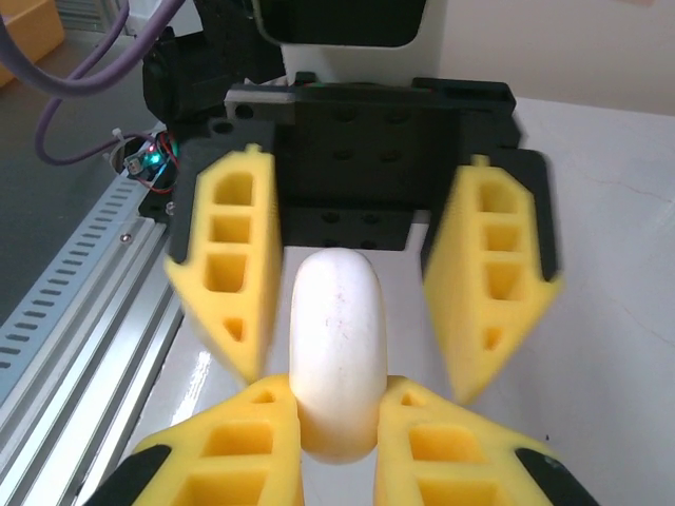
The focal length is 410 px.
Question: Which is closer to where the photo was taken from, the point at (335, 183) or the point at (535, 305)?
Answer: the point at (535, 305)

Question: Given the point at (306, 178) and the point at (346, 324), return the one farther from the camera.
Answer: the point at (306, 178)

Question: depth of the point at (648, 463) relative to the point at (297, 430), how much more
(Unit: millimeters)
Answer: 209 millimetres

